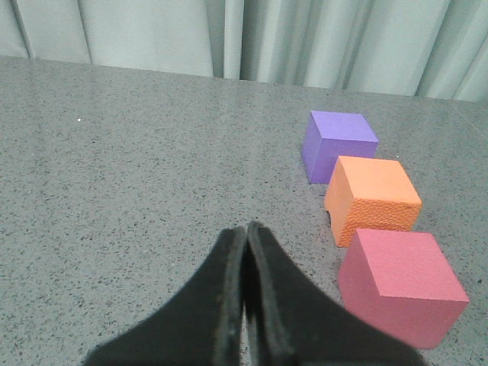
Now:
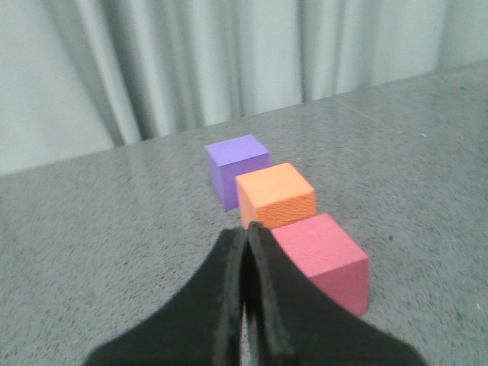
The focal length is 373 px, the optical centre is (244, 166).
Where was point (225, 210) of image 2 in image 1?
[308, 182]
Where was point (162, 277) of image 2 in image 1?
[234, 224]
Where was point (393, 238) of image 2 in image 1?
[482, 282]
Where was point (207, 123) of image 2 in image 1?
[307, 84]
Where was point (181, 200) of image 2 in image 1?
[266, 154]
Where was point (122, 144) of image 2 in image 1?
[221, 76]
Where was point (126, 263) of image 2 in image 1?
[203, 197]
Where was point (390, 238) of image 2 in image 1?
[479, 281]
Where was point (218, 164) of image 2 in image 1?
[321, 135]
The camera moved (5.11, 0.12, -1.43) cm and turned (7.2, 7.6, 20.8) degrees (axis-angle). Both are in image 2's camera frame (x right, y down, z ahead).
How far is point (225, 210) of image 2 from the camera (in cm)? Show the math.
In image 1: (308, 182)
Lens distortion: small
Without the rotation = (308, 182) rotated by (-7.2, -7.6, -20.8) degrees = (269, 213)
Shift in x = 269 - 225 = 44 px
Pixels from centre = 269 - 244 = 25 px
Depth = (focal length * move right - pixels from centre * move ahead) / shift = (373 * 5.11 - 25 * (-1.43)) / 44 = (1906.03 - (-35.75)) / 44 = 1941.78 / 44 = 44.1 cm
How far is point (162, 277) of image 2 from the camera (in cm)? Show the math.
In image 1: (234, 224)
Lens distortion: small
Without the rotation = (234, 224) rotated by (-7.2, -7.6, -20.8) degrees = (215, 282)
Shift in x = 215 - 162 = 53 px
Pixels from centre = 215 - 244 = -29 px
Depth = (focal length * move right - pixels from centre * move ahead) / shift = (373 * 5.11 - (-29) * (-1.43)) / 53 = (1906.03 - 41.47) / 53 = 1864.56 / 53 = 35.2 cm
